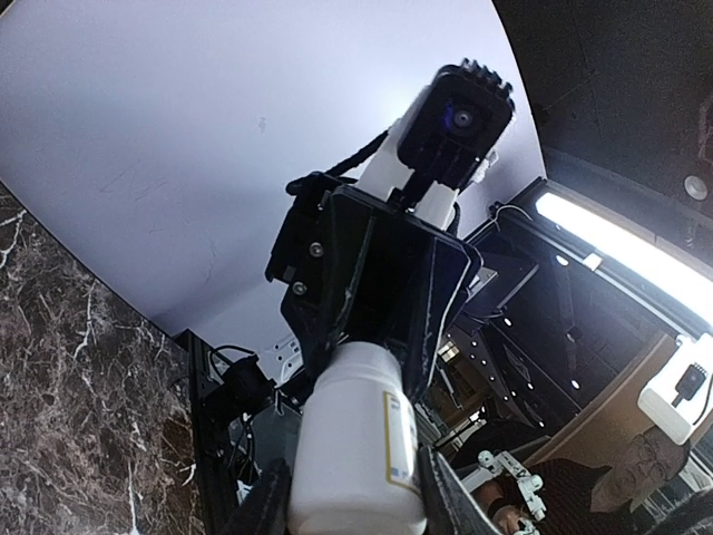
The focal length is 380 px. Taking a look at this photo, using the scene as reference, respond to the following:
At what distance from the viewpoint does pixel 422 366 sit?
0.125 m

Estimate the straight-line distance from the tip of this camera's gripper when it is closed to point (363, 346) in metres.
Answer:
0.044

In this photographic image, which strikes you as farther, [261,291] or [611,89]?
[611,89]

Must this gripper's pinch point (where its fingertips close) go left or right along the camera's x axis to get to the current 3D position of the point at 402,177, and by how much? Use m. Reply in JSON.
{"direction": "right", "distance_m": 0.025}

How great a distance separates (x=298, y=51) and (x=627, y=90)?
2.833 m

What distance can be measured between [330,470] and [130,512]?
40.5cm

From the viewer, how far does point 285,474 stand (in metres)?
0.083

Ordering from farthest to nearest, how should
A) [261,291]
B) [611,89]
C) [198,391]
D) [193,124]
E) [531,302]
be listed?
[531,302] → [611,89] → [261,291] → [198,391] → [193,124]

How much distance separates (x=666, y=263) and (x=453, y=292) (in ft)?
1.966

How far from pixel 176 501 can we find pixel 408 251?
44.7 centimetres

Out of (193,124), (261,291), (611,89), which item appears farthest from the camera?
(611,89)

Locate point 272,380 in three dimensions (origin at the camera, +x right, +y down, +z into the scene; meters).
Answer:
(-0.116, 0.175, 0.575)

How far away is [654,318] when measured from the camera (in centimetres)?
50.4

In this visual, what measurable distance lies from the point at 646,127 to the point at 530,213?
246.8 cm

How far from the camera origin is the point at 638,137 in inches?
88.40

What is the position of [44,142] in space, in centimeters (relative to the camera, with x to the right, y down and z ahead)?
(-51.6, -21.6, 48.4)

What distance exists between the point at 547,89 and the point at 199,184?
3.000 metres

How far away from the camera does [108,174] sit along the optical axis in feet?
1.852

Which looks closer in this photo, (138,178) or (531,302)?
(138,178)

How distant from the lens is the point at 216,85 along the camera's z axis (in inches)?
22.22

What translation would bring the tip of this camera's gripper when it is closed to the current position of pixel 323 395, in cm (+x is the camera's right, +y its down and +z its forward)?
(-0.9, -1.9, 1.1)

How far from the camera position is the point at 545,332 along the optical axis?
4.637m

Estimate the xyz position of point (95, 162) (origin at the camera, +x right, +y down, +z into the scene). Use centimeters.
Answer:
(-43.4, -18.4, 54.4)

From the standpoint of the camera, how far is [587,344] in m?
3.893

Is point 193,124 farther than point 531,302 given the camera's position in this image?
No

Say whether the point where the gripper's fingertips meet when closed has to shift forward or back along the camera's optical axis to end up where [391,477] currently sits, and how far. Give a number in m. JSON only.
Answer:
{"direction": "back", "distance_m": 0.017}

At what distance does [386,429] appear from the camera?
8.9cm
